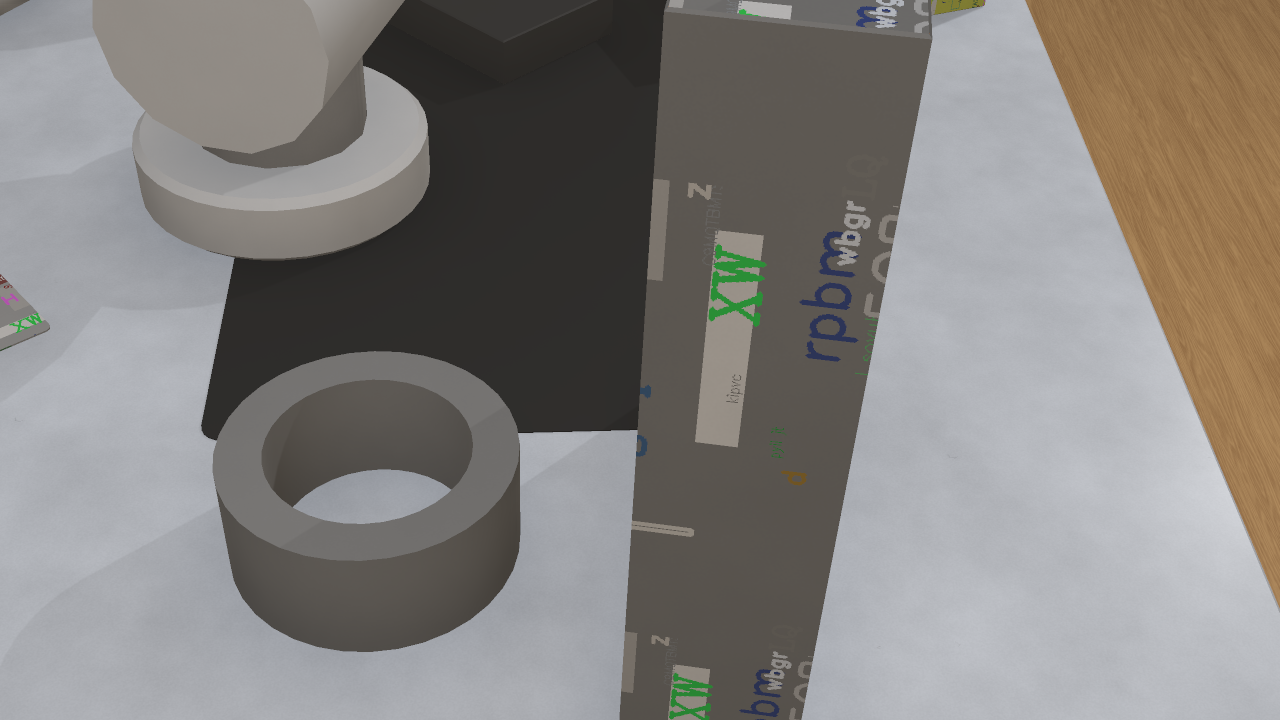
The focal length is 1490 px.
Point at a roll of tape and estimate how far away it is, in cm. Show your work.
Location: (379, 562)
Opposite edges: (224, 529), (519, 473)
Size in pixels = √((519 − 224)² + (529 − 473)²) = 300 px
Physical size ≈ 10.4 cm
Distance from the camera = focal length × physical size ÷ size in pixels = 1490 × 10.4 ÷ 300 = 51.7 cm
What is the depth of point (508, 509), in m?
0.537
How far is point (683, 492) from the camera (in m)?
0.405
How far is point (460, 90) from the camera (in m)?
0.833
